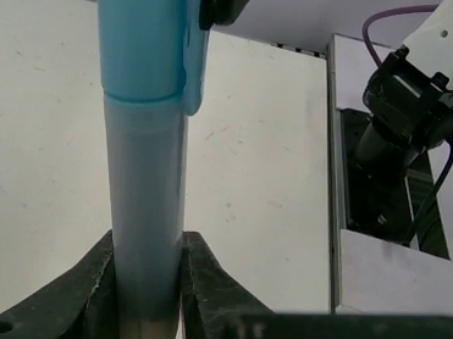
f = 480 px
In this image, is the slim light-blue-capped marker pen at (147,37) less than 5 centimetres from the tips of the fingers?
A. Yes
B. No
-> B.
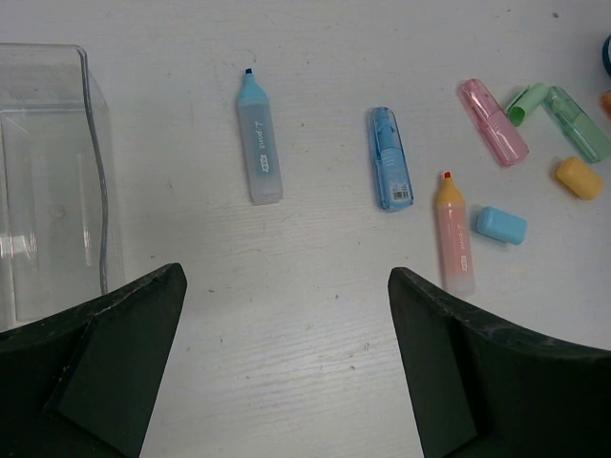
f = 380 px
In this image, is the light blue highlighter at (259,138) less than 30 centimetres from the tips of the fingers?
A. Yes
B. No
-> A.
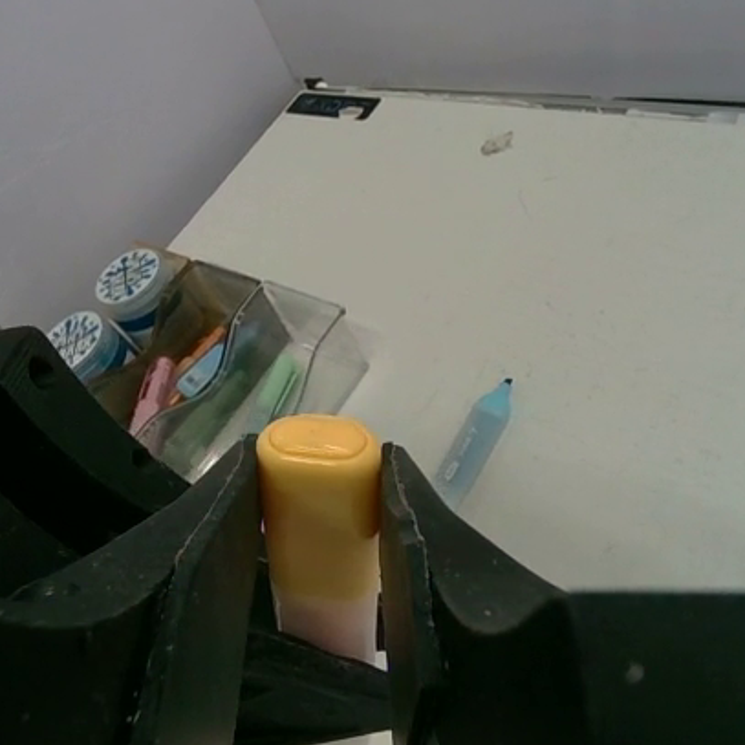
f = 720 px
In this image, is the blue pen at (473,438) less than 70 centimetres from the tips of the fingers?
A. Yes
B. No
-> A.
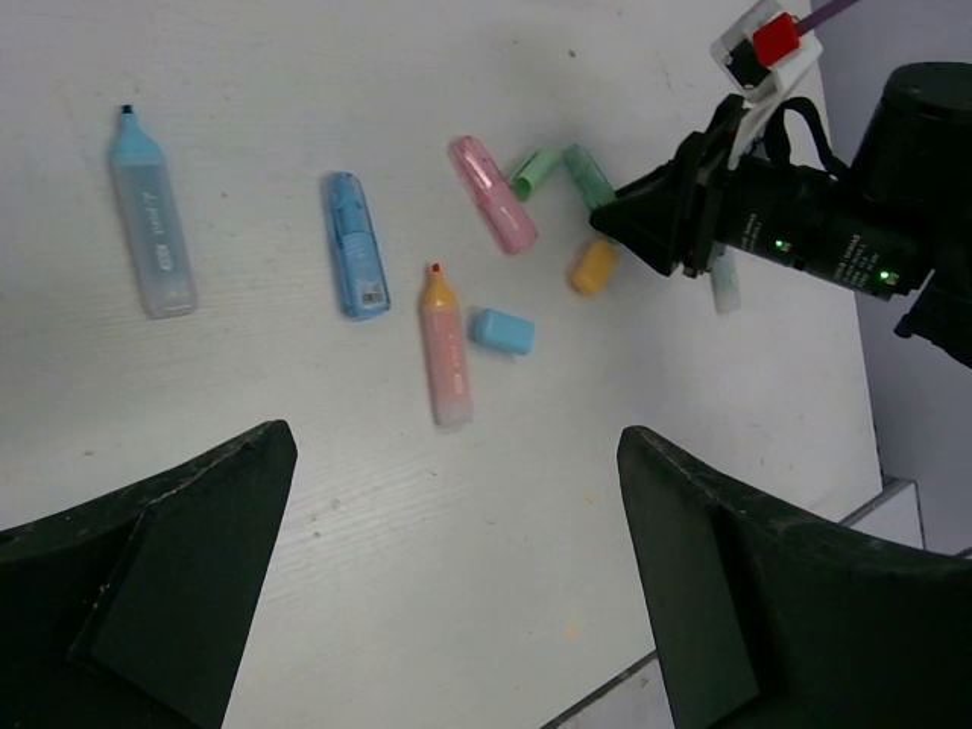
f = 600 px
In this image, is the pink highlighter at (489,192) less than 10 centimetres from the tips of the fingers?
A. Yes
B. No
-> B.
